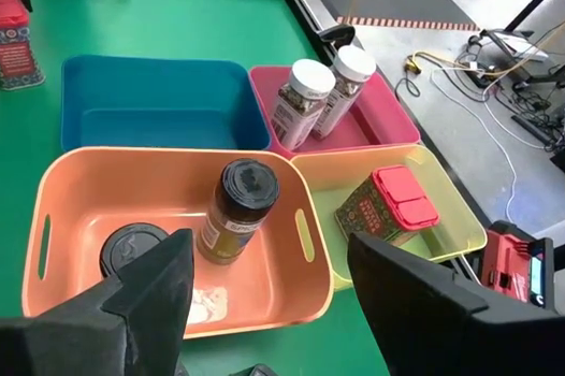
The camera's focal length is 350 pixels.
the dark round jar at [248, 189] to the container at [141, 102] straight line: 21 cm
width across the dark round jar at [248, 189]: 4 cm
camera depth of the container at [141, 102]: 40 cm
